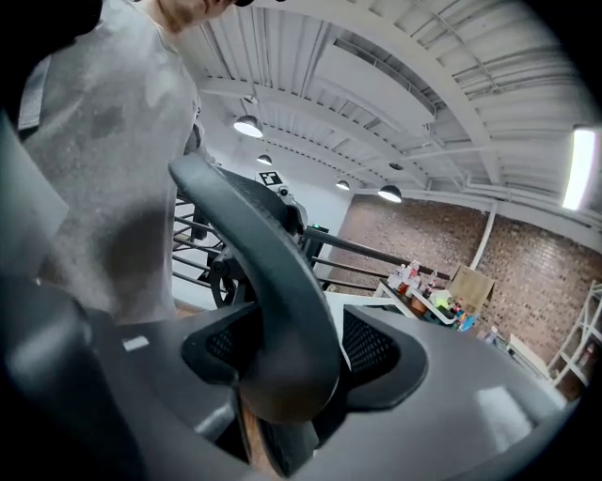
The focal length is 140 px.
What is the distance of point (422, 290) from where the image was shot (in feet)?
3.024

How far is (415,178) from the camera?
2.791m

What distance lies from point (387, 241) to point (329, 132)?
3.510 meters

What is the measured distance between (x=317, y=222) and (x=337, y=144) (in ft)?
11.930

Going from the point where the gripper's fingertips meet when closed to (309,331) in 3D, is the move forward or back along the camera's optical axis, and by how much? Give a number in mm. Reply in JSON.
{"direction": "back", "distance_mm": 51}

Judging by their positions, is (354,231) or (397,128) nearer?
(397,128)

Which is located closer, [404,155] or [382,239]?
[404,155]

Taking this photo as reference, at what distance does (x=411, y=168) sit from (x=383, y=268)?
9.336 ft

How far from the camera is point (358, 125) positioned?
2281mm

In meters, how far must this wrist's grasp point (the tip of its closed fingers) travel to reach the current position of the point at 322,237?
0.971

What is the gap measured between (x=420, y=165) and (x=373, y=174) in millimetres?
2117

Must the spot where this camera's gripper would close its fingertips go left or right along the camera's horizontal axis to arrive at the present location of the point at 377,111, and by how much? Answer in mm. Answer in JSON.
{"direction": "right", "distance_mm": 1038}

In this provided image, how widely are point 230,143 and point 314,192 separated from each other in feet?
12.770

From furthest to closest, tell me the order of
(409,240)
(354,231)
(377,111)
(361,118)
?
1. (354,231)
2. (409,240)
3. (361,118)
4. (377,111)

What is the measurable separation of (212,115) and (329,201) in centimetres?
538.7

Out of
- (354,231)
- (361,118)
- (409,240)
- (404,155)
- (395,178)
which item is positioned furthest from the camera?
(354,231)

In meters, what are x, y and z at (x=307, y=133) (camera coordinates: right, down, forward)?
(0.139, -2.900, 3.541)

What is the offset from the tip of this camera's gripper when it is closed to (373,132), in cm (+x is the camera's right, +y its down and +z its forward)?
(146.3, -214.2, 222.9)

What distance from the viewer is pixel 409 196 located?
346.9 cm

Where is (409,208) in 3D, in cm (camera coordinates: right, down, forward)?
(306.5, -78.2, 345.4)

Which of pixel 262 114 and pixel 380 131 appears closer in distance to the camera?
pixel 380 131

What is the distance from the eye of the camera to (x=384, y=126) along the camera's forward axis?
6.511 feet

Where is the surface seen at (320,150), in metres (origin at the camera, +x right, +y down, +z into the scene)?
(0.576, -2.708, 4.123)

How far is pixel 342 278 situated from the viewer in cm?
569.7

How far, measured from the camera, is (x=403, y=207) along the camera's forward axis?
3663mm

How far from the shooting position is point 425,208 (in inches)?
115.62

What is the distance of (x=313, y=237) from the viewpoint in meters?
1.059
